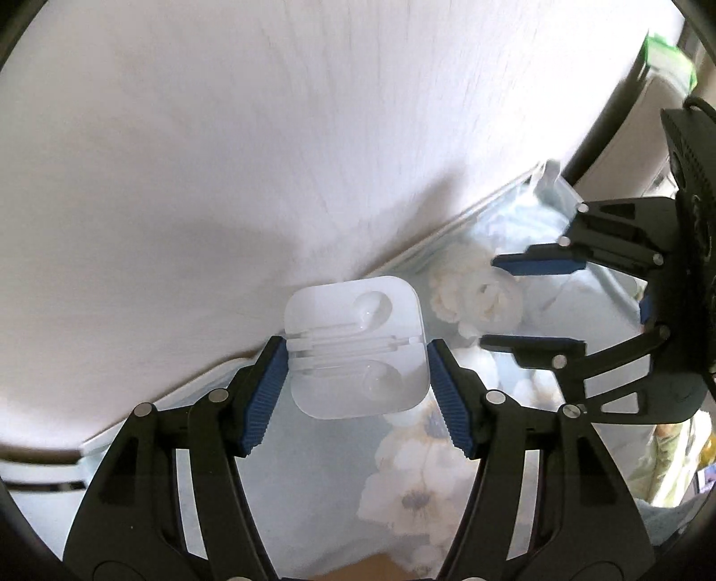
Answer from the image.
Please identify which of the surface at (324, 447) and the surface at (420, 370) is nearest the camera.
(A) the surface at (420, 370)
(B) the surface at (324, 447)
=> A
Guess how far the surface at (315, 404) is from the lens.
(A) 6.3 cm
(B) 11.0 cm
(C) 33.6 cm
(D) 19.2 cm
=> B
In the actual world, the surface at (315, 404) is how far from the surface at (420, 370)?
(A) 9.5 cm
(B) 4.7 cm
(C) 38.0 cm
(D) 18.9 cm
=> B
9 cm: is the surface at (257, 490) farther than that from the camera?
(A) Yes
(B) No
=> A
